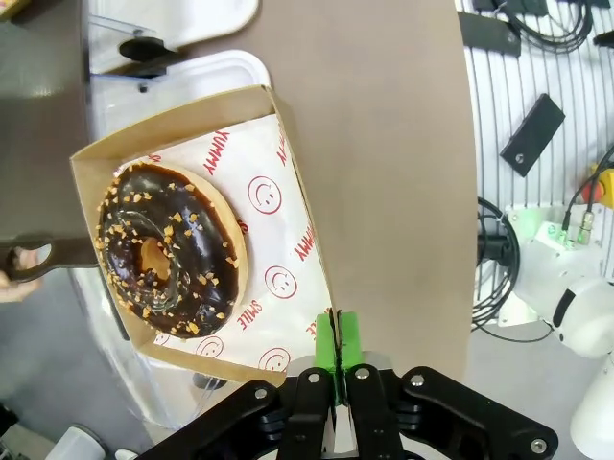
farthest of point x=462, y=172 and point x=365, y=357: Point x=462, y=172
